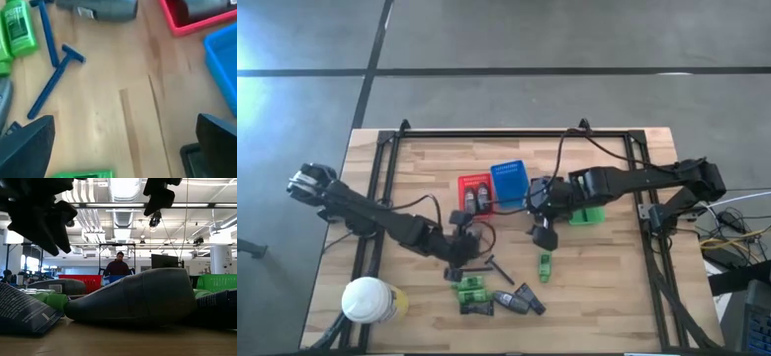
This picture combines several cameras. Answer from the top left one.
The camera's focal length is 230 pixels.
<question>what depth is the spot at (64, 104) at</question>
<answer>12.7 in</answer>
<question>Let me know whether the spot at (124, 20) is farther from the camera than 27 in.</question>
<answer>No</answer>
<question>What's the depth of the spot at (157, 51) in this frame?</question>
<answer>12.8 in</answer>
